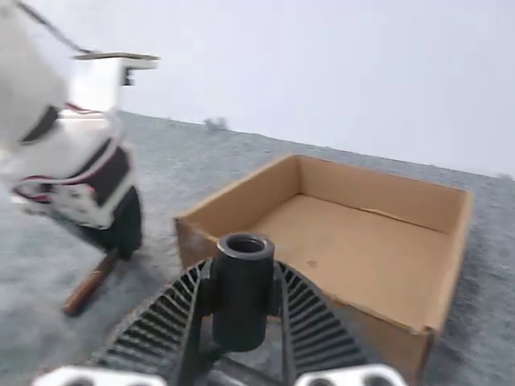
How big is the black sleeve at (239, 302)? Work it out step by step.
Actual size ~ 3.9 cm
Endpoints: (239, 233), (239, 351)
Apparent size = 351 - 233 = 118 px
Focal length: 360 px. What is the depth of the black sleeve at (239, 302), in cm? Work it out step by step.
Distance = focal length * actual size / apparent size = 360 * 3.9 / 118 = 11.9 cm
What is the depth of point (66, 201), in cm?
19.5
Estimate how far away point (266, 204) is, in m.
0.311
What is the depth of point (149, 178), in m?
0.390
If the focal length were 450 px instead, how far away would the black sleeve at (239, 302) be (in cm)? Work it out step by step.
Distance = focal length * actual size / apparent size = 450 * 3.9 / 118 = 14.9 cm
